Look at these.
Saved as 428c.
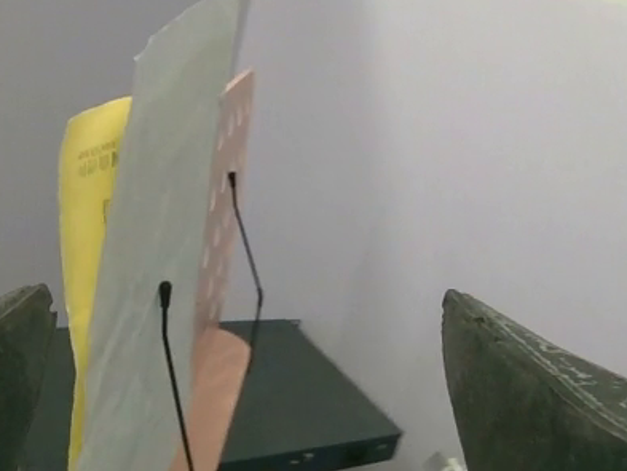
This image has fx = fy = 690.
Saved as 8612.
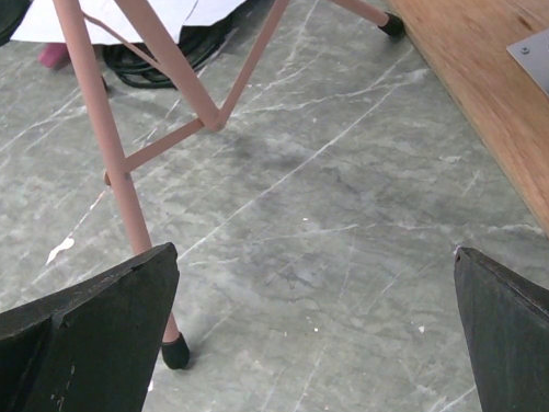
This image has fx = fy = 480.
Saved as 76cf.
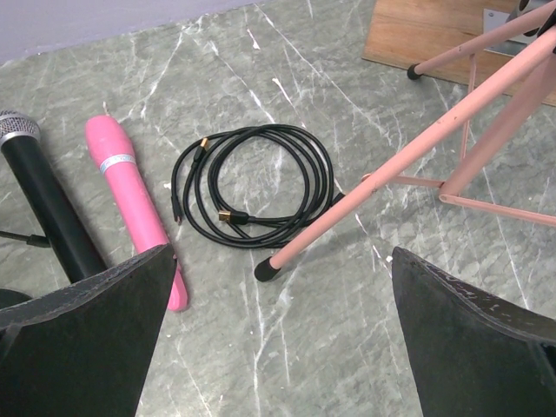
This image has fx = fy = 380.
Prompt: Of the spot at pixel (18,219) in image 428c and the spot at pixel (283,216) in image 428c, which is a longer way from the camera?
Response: My answer is the spot at pixel (283,216) in image 428c.

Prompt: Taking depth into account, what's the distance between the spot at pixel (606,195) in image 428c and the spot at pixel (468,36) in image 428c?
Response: Straight line: 27.0cm.

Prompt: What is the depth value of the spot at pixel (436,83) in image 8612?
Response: It's about 43.5cm away.

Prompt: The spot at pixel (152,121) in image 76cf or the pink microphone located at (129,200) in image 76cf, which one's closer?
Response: The pink microphone located at (129,200) in image 76cf is closest.

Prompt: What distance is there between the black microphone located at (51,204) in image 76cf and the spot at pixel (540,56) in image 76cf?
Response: About 42.7cm.

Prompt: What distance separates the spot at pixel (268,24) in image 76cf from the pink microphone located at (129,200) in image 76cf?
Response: Straight line: 35.0cm.

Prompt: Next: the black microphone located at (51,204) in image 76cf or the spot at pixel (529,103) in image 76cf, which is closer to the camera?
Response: The spot at pixel (529,103) in image 76cf is in front.

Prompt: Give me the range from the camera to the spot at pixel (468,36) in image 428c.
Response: It's roughly 91.6cm from the lens.

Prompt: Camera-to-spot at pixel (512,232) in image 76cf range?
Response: Its depth is about 41.9cm.

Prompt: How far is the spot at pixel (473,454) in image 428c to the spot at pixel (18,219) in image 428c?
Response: Roughly 85.2cm.

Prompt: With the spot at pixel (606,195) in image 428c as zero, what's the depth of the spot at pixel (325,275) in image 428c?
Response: I'd say 19.9cm.

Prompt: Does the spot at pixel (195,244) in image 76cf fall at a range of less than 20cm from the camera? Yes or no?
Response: no

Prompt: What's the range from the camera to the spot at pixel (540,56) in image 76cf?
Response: Maybe 21.1cm.

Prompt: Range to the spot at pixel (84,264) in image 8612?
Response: 46.7cm or so.

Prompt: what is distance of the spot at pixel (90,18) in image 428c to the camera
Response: 84.4cm.

